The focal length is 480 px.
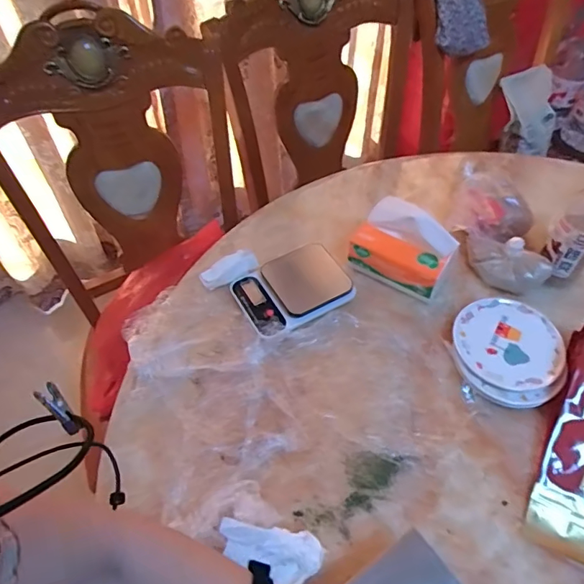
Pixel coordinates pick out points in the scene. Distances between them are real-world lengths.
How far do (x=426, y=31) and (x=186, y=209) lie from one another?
927 mm

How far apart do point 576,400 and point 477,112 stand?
0.978 metres

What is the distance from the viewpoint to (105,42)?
824mm

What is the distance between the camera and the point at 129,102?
2.926ft

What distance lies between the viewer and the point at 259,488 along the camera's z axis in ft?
2.053

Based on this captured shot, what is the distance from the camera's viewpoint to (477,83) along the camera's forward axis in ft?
4.204

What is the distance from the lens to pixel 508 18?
1254mm

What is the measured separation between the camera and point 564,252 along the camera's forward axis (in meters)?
0.765

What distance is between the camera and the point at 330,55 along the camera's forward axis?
1.084 meters

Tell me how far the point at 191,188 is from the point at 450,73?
865 mm

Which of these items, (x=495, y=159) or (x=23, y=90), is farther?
(x=495, y=159)

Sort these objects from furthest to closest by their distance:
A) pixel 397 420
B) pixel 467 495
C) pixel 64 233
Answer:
pixel 64 233, pixel 397 420, pixel 467 495

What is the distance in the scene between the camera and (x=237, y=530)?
22.25 inches

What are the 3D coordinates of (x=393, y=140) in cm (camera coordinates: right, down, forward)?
(31.2, -46.5, 148.3)

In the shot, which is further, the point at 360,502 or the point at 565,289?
the point at 565,289

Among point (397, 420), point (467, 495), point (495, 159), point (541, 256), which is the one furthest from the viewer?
point (495, 159)

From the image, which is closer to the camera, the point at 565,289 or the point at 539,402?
the point at 539,402

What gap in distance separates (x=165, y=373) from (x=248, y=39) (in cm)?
68.1

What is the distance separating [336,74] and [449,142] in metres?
0.473

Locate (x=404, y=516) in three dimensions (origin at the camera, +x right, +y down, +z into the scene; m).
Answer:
(0.142, 0.284, 0.610)

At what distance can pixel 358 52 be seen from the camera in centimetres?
151.8

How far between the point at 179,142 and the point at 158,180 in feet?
1.725

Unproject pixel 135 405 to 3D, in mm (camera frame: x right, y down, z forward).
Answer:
(-227, 165, 700)
